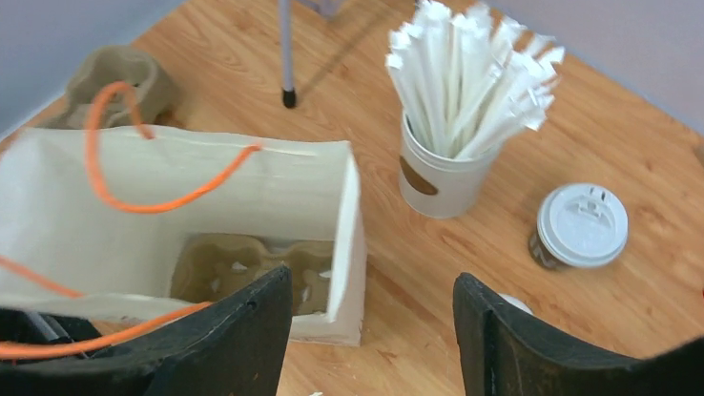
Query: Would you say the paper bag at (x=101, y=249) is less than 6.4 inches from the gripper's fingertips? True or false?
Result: False.
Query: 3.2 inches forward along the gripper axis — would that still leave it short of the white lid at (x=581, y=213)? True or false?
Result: True.
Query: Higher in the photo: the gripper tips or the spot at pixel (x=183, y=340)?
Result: The gripper tips.
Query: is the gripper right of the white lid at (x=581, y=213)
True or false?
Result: False.
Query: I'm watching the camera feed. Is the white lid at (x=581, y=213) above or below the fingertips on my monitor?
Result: Above.
